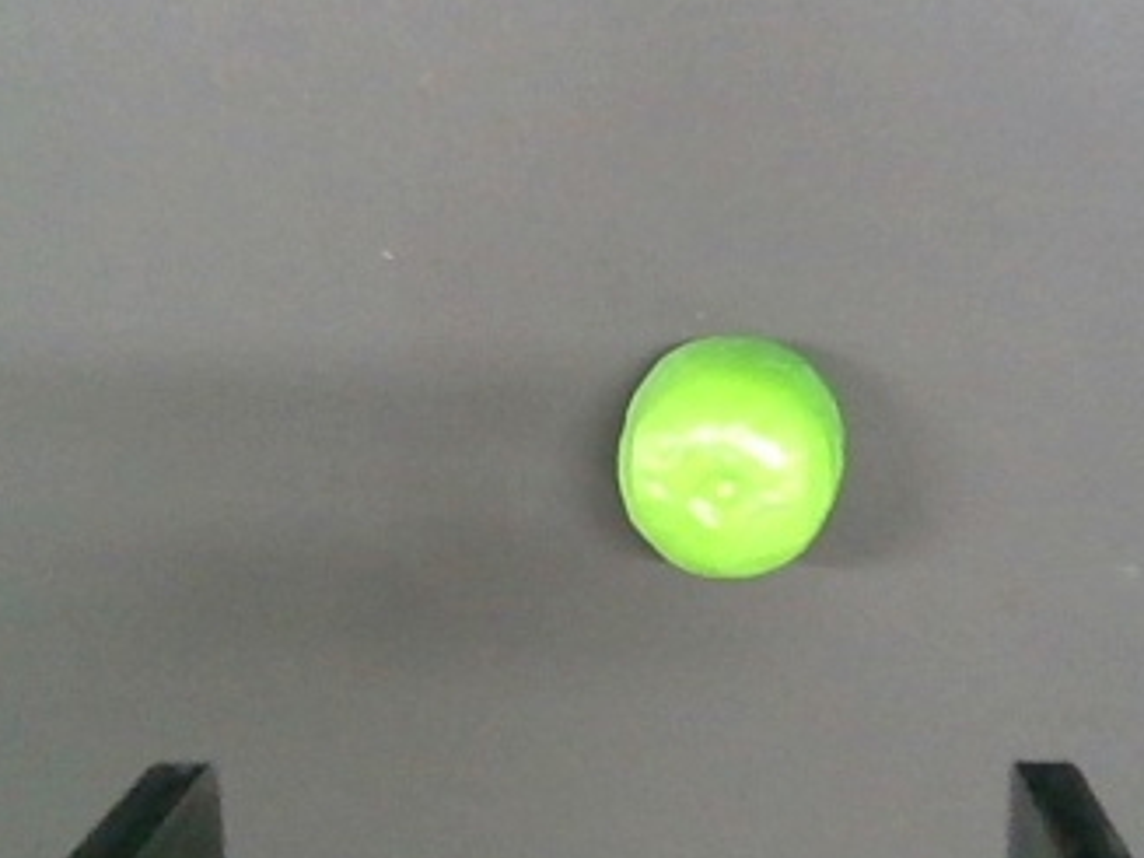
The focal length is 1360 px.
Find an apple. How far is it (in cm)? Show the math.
Pixel: (736, 460)
Edge pixels: (731, 337), (731, 579)
Span in pixels = 579 − 337 = 242 px
Actual span ≈ 7.9 cm
Depth = focal length × actual span ÷ span in pixels = 1360 × 7.9 ÷ 242 = 44.4 cm
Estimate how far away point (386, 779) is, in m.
0.535
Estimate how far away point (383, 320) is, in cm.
49.6
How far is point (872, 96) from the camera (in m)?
0.465
